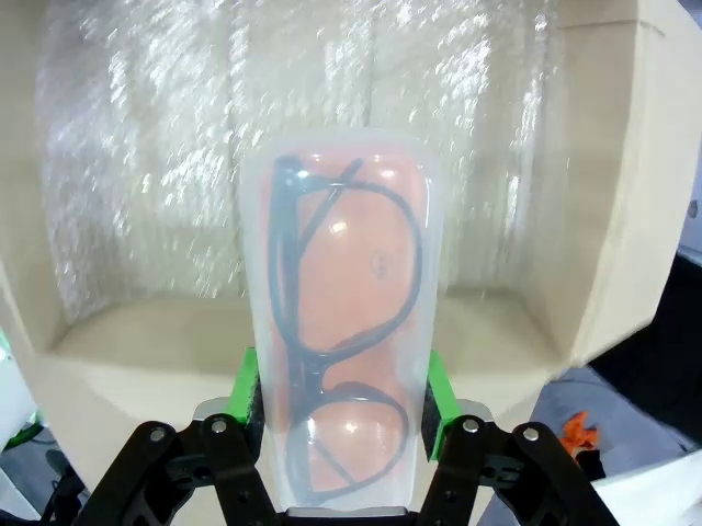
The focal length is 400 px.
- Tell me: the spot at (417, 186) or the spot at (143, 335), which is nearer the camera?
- The spot at (417, 186).
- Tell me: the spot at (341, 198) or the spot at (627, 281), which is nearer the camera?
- The spot at (341, 198).
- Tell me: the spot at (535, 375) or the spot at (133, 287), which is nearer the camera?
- The spot at (535, 375).
